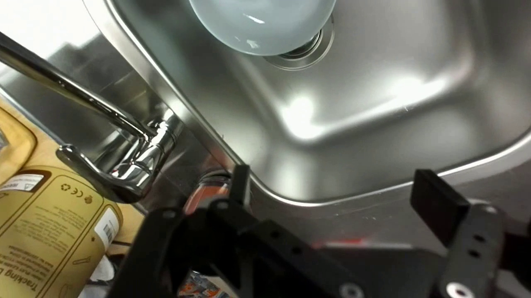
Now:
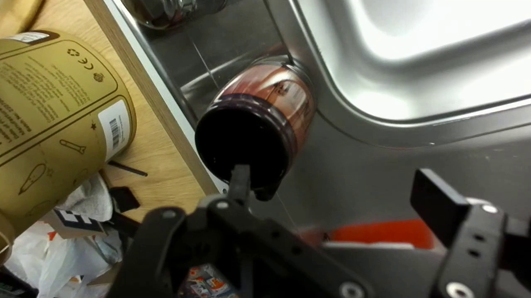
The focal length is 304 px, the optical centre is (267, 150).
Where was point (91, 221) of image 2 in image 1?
[98, 280]
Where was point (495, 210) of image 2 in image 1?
on the gripper
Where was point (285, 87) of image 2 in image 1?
hidden
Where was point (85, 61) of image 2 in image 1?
[76, 191]
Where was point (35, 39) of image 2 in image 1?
[35, 184]
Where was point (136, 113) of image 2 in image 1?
[121, 210]
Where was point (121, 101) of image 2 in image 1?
[108, 208]
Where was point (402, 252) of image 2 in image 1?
on the gripper
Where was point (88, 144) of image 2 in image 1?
[91, 253]
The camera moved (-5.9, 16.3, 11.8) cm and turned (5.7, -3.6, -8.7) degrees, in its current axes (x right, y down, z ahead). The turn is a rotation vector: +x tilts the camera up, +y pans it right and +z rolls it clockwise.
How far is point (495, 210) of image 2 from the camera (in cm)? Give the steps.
Same point in image 1: it moves with the camera, so can't triangulate
Estimated depth ≈ 11.4 cm
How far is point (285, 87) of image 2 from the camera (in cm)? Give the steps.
Same point in image 1: hidden, so can't triangulate
Estimated depth ≈ 26.3 cm
